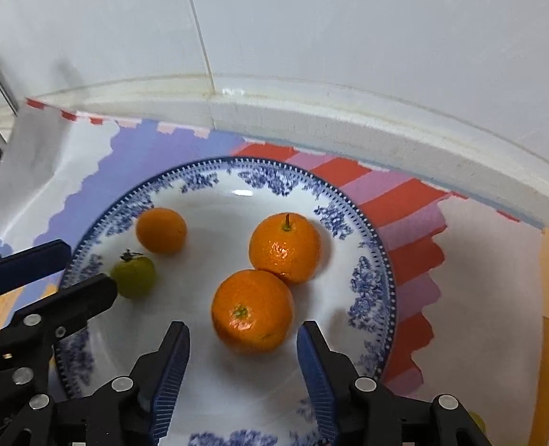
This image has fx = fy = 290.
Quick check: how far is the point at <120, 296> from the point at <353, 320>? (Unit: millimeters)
I'd say 145 millimeters.

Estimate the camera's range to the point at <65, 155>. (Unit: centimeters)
It's 28.6 centimeters away.

